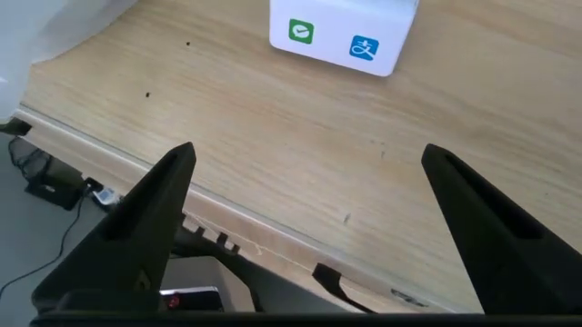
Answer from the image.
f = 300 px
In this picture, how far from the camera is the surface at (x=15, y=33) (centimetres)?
Roughly 17.2cm.
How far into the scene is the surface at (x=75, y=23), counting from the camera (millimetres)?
Roughly 219mm.
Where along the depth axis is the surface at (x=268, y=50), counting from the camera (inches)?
Roughly 9.6in.
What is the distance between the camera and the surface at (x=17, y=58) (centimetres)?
Roughly 17.8cm.
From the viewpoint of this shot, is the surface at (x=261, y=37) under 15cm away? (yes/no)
No.
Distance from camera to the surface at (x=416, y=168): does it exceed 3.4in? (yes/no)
Yes.
